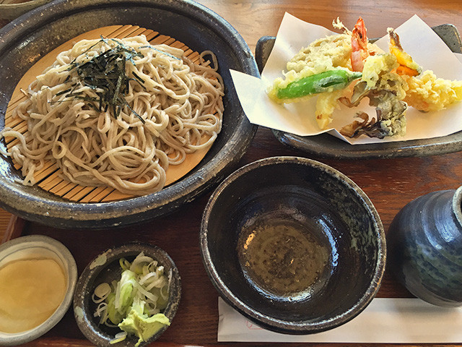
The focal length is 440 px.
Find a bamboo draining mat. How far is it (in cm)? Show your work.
Location: (51, 168)
Opposite edges: (53, 193), (139, 27)
Apparent size = √((139 − 53)² + (193 − 27)²) = 187 px
Actual size ≈ 17.5 cm
Depth = focal length × actual size / apparent size = 440 × 17.5 / 187 = 41.2 cm
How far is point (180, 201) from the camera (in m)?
0.34
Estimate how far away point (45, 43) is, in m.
0.47
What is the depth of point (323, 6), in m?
0.56
